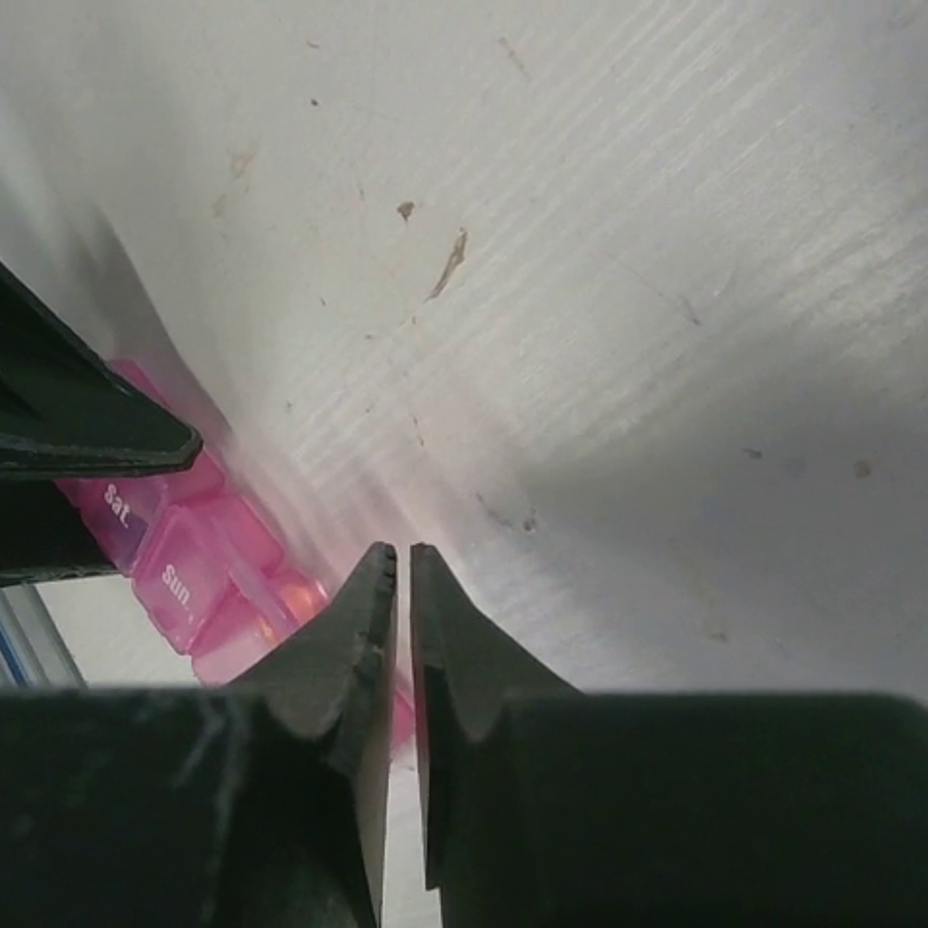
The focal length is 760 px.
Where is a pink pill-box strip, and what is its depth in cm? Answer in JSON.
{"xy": [221, 590], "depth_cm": 19.6}
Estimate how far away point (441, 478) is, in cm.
17.1
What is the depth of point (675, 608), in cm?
14.4
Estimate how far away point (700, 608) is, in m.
0.142
